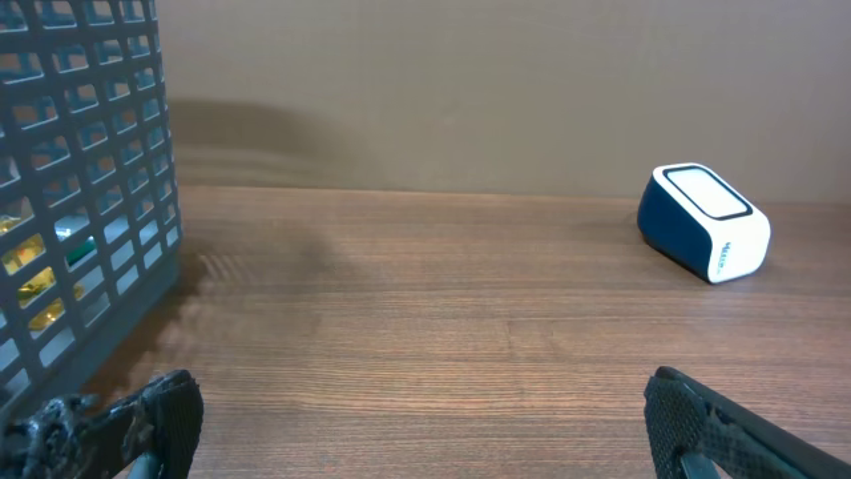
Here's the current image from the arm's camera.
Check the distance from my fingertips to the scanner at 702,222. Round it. 44 cm.
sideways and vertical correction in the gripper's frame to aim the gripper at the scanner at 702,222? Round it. Right by 28 cm, down by 10 cm.
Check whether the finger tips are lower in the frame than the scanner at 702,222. Yes.
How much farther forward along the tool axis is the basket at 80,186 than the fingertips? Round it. 17 cm.
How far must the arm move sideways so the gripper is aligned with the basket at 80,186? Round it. Left by 20 cm.
